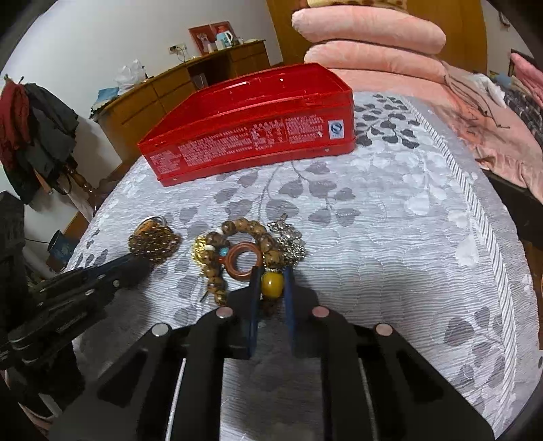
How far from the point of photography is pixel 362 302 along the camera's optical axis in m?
0.110

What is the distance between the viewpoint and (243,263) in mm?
148

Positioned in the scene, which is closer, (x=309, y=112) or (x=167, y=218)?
(x=309, y=112)

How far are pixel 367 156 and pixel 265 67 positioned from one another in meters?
2.764

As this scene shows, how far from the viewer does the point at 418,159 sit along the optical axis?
17.3 cm

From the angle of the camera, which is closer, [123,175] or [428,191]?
[428,191]

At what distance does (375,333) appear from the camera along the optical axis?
63 millimetres

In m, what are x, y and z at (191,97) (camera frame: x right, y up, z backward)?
(-0.153, 0.238, -0.324)

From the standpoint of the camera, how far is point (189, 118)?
1.048 feet

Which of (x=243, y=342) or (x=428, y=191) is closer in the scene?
(x=243, y=342)

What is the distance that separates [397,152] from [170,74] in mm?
1805

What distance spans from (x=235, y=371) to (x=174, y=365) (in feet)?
0.183

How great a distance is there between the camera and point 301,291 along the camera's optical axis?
95 mm

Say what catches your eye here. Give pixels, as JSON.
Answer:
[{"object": "wooden bead bracelet", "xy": [244, 233]}]

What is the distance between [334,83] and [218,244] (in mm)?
244

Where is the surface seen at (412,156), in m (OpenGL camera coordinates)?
(0.148, 0.070, -0.177)

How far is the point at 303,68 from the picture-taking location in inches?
11.80

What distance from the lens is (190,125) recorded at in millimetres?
179
